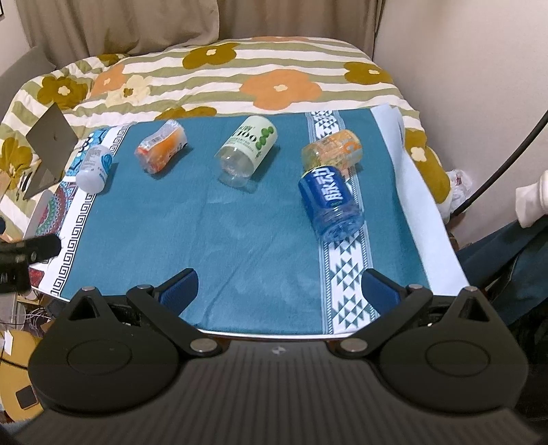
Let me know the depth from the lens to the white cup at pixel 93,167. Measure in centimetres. Its depth is about 34.9 cm.
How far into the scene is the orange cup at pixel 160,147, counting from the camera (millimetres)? 368 mm.
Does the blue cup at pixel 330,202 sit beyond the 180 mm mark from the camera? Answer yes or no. yes
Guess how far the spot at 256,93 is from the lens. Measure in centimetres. The spot at 256,93 sits about 82.3 cm away.
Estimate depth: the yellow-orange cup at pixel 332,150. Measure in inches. Roughly 13.7 in from the viewpoint.
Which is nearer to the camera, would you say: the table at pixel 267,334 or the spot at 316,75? The table at pixel 267,334, by the look of it.
